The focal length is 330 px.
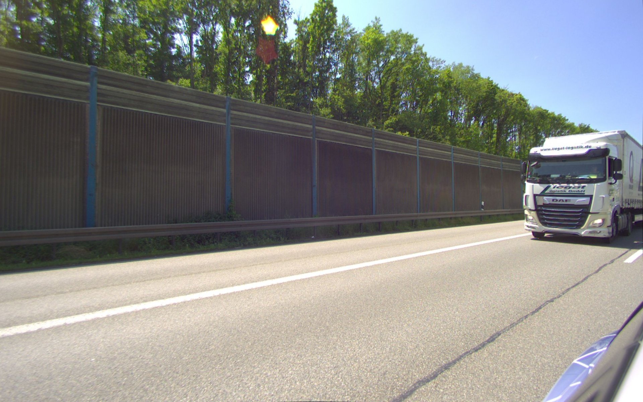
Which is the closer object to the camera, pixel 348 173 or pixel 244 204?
pixel 244 204

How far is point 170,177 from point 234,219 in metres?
2.51

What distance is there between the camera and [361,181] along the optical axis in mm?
16265

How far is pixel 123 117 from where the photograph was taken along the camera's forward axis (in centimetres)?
970

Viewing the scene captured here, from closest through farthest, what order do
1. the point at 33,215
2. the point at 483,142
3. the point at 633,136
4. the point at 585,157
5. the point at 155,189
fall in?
the point at 33,215
the point at 155,189
the point at 585,157
the point at 633,136
the point at 483,142

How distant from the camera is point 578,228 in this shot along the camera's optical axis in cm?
1139

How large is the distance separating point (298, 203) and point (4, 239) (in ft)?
29.1

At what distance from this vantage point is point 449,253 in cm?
900

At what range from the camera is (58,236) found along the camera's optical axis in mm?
7598

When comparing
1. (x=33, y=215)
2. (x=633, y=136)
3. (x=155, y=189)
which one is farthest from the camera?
(x=633, y=136)

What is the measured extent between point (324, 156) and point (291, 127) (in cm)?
204

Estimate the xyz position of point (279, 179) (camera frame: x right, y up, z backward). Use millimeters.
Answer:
(-1494, 689, -13138)

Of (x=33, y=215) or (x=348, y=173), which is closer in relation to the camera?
(x=33, y=215)

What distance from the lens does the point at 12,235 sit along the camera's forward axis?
23.1 feet

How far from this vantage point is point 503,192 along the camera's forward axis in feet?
87.8

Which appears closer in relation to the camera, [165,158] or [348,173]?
[165,158]

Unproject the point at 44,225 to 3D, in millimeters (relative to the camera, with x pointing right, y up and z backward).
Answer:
(-6957, -696, -8469)

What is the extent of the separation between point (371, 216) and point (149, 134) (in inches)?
357

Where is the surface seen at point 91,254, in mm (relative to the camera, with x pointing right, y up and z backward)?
(-5517, -1354, -8128)

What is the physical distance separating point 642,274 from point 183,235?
441 inches

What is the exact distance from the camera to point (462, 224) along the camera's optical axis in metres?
18.6

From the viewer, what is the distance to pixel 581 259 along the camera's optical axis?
848cm

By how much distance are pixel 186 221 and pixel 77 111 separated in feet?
13.5
